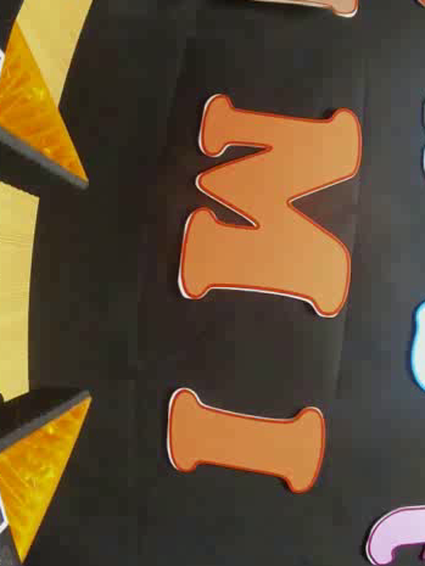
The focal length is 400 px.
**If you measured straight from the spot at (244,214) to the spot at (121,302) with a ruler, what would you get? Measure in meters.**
About 0.292 m.

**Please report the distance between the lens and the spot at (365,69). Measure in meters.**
About 0.615 m.

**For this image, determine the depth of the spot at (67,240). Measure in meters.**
About 0.716 m.

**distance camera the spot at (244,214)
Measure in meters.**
About 0.635 m.

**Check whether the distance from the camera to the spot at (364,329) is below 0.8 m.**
Yes.

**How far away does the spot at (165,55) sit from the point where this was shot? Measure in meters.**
About 0.675 m.

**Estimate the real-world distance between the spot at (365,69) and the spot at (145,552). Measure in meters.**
About 1.107 m.

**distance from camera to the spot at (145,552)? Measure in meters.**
About 0.682 m.

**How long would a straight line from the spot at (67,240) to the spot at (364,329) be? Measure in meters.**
About 0.644 m.

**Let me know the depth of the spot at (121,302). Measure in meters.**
About 0.690 m.

